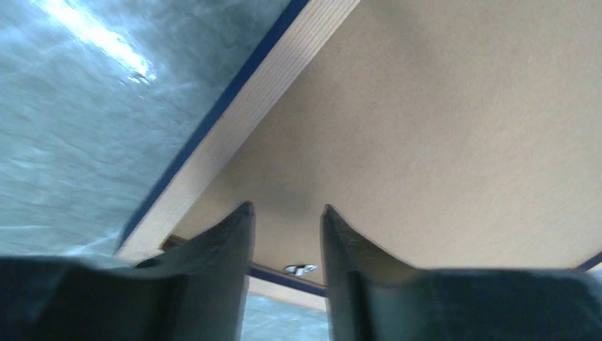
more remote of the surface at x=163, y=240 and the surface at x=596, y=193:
the surface at x=596, y=193
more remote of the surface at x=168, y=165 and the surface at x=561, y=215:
the surface at x=561, y=215
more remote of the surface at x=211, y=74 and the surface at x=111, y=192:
the surface at x=111, y=192
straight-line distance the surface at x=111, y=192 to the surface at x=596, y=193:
35.6 centimetres
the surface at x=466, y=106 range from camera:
16.4 centimetres
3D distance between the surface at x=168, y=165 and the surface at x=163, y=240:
3.7 centimetres
